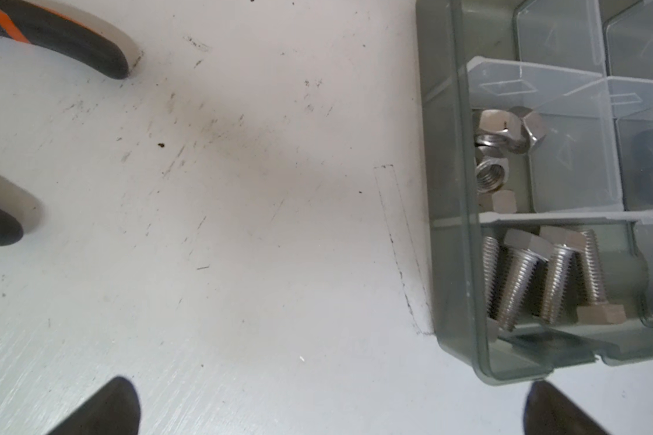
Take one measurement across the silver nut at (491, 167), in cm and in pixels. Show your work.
Actual size ≈ 2.3 cm
Opposite edges: (491, 147), (491, 192)
Size in the image = 192 - 147 = 45 px
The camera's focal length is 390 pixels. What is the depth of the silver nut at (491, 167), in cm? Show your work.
Depth = focal length · actual size / size in the image = 390 · 2.3 / 45 = 19.9 cm
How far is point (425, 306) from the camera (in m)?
0.212
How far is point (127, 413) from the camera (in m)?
0.092
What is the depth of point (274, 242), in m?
0.197
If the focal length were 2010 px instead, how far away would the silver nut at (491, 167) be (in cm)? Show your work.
Depth = focal length · actual size / size in the image = 2010 · 2.3 / 45 = 102.7 cm
